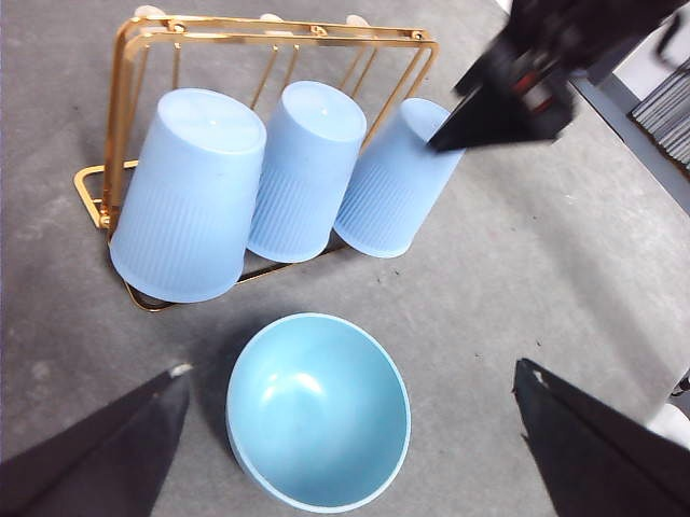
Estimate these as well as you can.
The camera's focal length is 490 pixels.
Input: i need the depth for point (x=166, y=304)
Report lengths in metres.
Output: 0.354
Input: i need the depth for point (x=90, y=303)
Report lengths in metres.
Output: 0.332
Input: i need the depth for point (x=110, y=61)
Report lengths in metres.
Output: 0.458
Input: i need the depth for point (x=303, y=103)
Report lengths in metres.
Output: 0.308
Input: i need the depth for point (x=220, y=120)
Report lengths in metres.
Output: 0.267
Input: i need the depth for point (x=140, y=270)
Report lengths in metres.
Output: 0.296
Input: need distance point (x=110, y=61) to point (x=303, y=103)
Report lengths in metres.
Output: 0.260
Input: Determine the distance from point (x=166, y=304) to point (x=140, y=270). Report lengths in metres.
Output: 0.064
